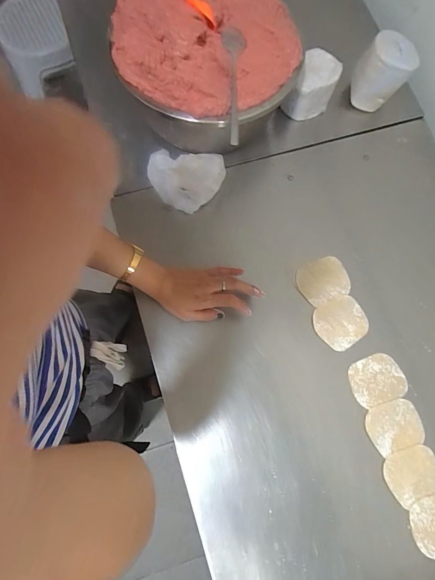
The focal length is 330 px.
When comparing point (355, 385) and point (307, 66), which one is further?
point (307, 66)

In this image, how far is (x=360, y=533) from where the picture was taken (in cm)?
43.1

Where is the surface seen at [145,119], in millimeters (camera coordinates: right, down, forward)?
(-126, -291, 581)

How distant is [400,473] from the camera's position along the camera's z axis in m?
0.462

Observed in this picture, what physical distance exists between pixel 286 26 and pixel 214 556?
756 millimetres

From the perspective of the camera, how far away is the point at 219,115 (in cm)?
47.7

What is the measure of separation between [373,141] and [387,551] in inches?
26.15

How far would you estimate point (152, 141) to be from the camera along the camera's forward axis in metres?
0.596

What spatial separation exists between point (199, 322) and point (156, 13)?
42.6 cm

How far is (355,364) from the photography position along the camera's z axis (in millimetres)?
508

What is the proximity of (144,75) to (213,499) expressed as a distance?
0.607 m

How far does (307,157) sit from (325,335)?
32.2 centimetres

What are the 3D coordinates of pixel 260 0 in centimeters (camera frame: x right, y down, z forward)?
(6.2, -42.4, 51.7)

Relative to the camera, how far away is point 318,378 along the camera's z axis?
500 millimetres

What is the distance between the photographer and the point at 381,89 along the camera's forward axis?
0.596 metres

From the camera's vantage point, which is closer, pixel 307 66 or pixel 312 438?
pixel 312 438

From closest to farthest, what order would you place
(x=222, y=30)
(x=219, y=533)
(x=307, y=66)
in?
(x=219, y=533), (x=222, y=30), (x=307, y=66)

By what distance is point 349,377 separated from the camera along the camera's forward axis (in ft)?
1.649

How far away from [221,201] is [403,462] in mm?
495

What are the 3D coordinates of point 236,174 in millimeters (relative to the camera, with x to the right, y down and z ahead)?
(32, -201, 592)

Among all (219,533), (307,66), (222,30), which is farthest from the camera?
(307,66)

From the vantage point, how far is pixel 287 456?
18.27 inches
